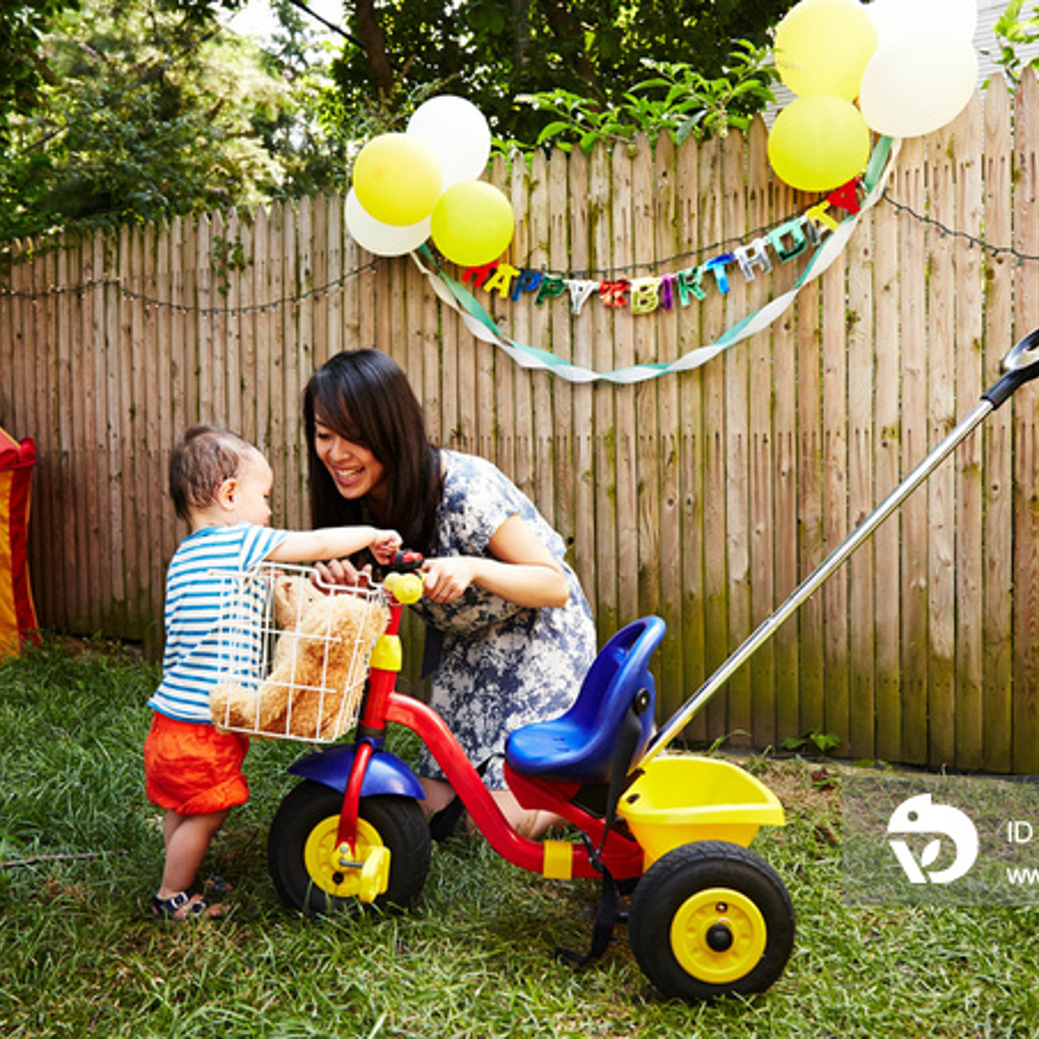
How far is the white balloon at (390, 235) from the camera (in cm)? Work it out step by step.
Edge pixels: (344, 204), (429, 237)
Physical span ≈ 35.9 cm
Apparent span = √((429 − 344)² + (237 − 204)²) = 91 px
Focal length ≈ 1010 px
Distance = focal length × physical span / apparent span = 1010 × 35.9 / 91 = 398.5 cm
